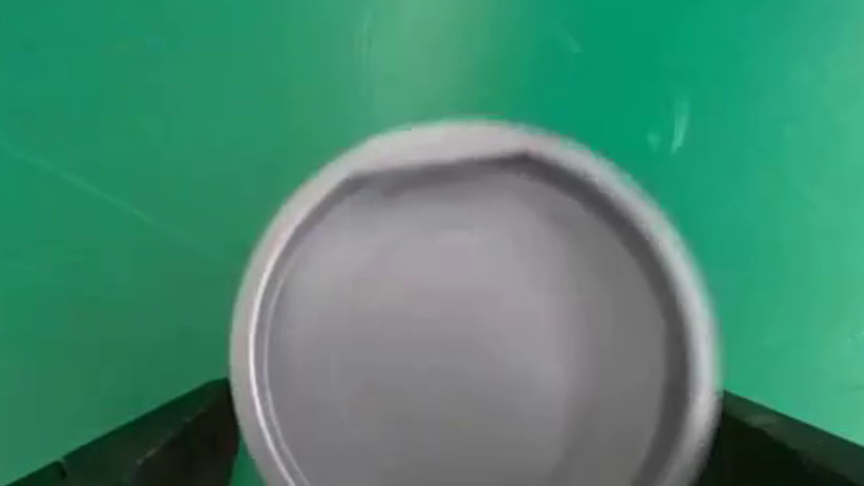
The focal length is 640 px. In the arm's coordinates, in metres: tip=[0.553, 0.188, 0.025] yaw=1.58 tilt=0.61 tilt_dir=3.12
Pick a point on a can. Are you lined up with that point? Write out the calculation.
Can: at (474, 356)
Where the gripper would land if lowered straight down: (472, 419)
Gap right in the image ≈ -0.002 m
Gap up in the image ≈ 0.008 m
Image right, in the arm's axes = (cos(yaw), sin(yaw)) = (cos(1.58), sin(1.58)) = (-0.009, 1.000)
Image up, in the arm's axes = (-sin(yaw), cos(yaw)) = (-1.000, -0.009)
Move = gap right * image right + gap up * image up = -0.002 * (-0.009, 1.000) + 0.008 * (-1.000, -0.009) = (-0.008, -0.002) m
New position = tip + move = (0.553, 0.188) + (-0.008, -0.002) = (0.545, 0.186) m
Distance to move = sqrt((-0.008)^2 + (-0.002)^2) = 0.008 m
Lined up (within 0.02 m)? 0.008 < 0.02, so yes
